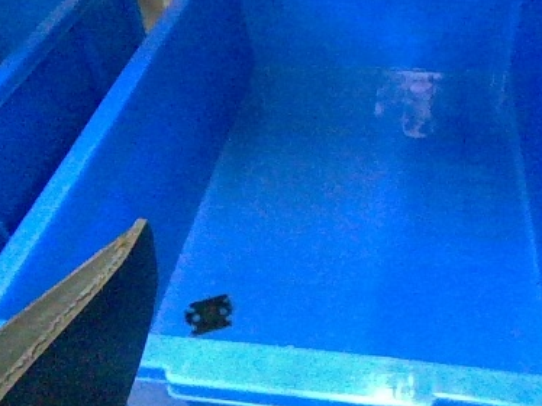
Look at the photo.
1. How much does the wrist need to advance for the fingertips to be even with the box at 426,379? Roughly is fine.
It's 8 centimeters.
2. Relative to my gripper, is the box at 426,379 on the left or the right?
Right for the box at 426,379.
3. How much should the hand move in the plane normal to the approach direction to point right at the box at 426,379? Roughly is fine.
Move the gripper 3 centimeters right and 15 centimeters down.
